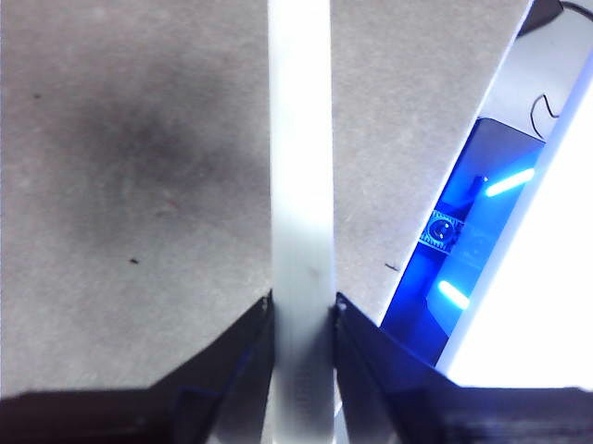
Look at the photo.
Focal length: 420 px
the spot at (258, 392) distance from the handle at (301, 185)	5.5 cm
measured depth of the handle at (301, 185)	11.7 cm
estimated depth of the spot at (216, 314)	25.9 cm
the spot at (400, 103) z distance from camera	25.3 cm
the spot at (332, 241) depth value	11.9 cm
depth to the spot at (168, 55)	26.1 cm
